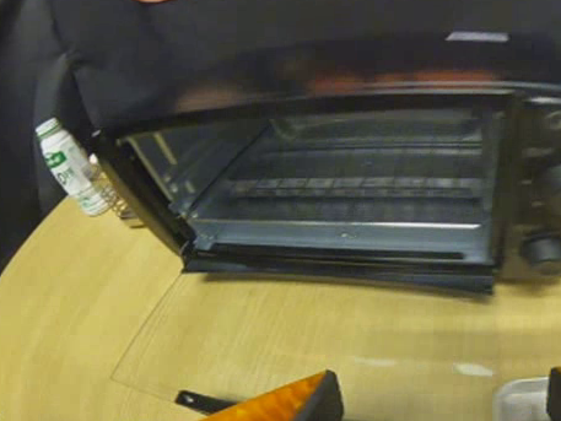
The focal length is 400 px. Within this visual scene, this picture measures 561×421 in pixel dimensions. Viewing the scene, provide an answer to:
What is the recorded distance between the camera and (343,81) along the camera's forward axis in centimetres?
23.7

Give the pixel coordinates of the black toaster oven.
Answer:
(384, 178)

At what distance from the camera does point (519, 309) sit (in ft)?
0.848

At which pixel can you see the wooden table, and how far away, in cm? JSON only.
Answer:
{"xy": [139, 325], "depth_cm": 38.8}

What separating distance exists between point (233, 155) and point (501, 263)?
300 mm

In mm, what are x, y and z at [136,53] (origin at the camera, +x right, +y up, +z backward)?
(-380, 410, -842)

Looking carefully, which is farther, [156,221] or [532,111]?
[156,221]

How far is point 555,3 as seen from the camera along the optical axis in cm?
43.3

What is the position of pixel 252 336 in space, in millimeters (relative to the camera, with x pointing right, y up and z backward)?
(-30, -119, -329)

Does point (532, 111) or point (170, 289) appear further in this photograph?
point (170, 289)

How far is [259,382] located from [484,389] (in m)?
0.171

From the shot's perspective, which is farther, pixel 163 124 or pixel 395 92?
pixel 163 124

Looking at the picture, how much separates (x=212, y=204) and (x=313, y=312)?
0.528ft

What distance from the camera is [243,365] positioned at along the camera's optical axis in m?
0.311

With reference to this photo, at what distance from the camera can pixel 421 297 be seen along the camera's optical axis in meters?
0.301

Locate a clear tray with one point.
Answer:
(524, 401)

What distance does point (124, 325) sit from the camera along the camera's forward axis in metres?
0.397

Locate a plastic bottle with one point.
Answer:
(71,166)

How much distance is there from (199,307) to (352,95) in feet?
0.883

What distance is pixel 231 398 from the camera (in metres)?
0.290

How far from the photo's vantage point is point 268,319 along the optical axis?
338 millimetres
